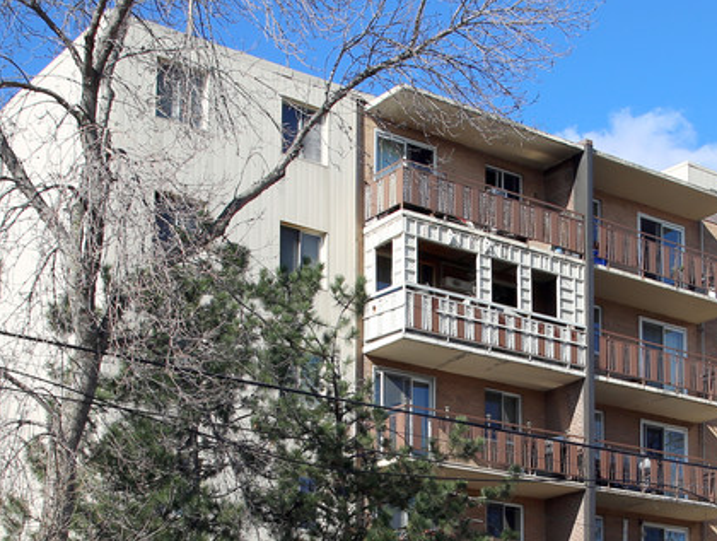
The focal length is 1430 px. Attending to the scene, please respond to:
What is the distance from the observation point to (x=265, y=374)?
72.2 feet

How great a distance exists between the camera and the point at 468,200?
109 feet

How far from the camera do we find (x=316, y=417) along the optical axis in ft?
71.9

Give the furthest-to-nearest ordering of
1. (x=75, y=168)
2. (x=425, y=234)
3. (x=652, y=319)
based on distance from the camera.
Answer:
(x=652, y=319) > (x=425, y=234) > (x=75, y=168)

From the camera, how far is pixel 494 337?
32057 millimetres

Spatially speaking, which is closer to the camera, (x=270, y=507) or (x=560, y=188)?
(x=270, y=507)

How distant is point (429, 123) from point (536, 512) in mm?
9707

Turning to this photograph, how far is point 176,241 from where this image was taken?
20626 mm

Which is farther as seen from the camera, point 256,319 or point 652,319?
point 652,319

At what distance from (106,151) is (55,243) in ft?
5.39

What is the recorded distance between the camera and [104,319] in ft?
67.0

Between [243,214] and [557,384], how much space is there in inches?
343

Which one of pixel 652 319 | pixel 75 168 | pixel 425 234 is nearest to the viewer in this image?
pixel 75 168

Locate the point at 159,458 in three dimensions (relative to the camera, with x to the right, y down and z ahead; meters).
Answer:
(-2.87, 2.73, 21.10)

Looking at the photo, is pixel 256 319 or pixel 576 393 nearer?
pixel 256 319

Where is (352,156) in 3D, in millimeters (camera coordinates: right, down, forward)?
(-107, -2602, 33488)

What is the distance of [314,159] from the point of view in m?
33.0

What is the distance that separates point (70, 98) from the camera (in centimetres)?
3194

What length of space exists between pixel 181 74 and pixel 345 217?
11.4 m

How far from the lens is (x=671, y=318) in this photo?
3821 cm

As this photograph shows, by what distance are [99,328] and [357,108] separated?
43.1ft

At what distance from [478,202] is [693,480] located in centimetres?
953

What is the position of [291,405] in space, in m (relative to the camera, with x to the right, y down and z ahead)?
(-1.01, 2.04, 21.84)
